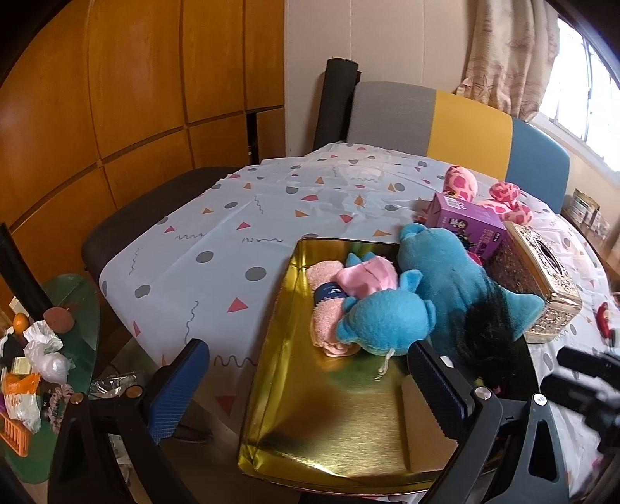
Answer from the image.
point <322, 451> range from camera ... 16.4 cm
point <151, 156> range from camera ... 64.3 cm
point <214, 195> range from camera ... 55.6 cm
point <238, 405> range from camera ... 20.3 cm
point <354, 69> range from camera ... 87.8 cm
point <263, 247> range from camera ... 38.6 cm
